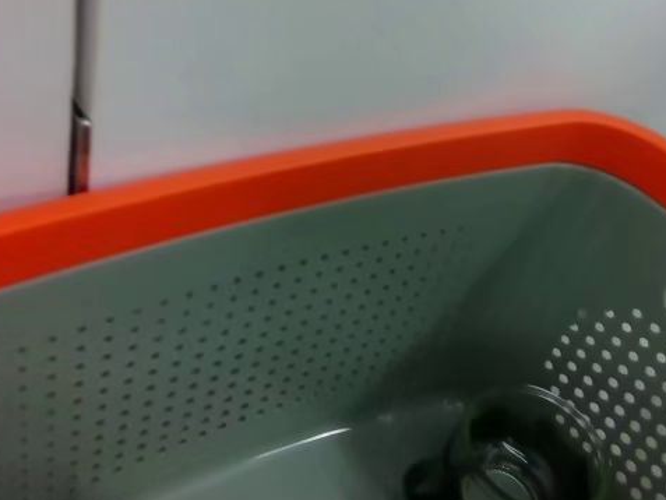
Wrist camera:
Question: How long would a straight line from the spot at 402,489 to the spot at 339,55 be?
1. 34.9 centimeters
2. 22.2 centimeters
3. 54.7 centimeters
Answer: 2.

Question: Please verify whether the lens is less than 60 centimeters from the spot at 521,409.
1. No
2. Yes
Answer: 2.

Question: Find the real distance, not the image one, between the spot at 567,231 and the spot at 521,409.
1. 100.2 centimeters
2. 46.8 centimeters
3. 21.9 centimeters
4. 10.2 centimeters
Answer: 4.

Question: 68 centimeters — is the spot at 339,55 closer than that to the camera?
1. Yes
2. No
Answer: 1.

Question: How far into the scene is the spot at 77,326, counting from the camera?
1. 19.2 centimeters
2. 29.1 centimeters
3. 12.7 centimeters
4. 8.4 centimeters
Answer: 2.

